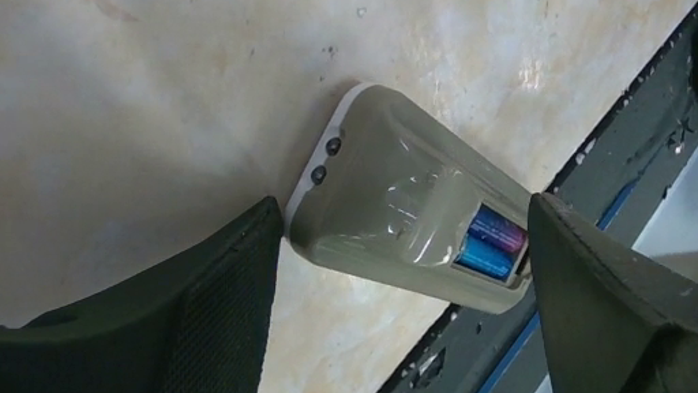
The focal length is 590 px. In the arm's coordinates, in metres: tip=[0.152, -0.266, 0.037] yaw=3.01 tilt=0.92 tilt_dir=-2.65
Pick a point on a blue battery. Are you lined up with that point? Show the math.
Blue battery: at (480, 255)
Spot straight below the gripper: (375, 193)
Offset right in the picture ≈ 0.040 m
Offset up in the picture ≈ -0.035 m
Picture right, in the arm's axes = (cos(yaw), sin(yaw)) = (cos(3.01), sin(3.01)) = (-0.991, 0.131)
Picture up, in the arm's axes = (-sin(yaw), cos(yaw)) = (-0.131, -0.991)
Move = offset right × picture right + offset up × picture up = 0.040 × (-0.991, 0.131) + (-0.035) × (-0.131, -0.991) = (-0.035, 0.040) m
Target = tip + move = (0.152, -0.266) + (-0.035, 0.040) = (0.117, -0.226) m
Length of the move = √((-0.035)² + 0.040²) = 0.053 m
Lined up (within 0.02 m)? 0.053 ≥ 0.02, so no
